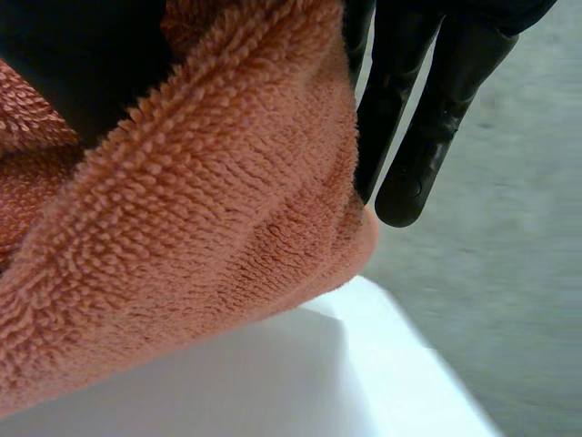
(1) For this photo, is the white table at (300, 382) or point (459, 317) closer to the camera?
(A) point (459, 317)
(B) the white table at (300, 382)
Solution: B
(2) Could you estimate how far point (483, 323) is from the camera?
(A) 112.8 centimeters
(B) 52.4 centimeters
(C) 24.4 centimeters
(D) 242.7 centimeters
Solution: B
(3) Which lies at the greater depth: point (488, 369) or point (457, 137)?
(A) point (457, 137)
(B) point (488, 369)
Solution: B
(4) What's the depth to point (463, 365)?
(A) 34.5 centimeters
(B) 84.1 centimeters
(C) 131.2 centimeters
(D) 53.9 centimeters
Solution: D
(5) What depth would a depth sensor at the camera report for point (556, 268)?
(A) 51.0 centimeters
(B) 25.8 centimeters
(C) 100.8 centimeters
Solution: A
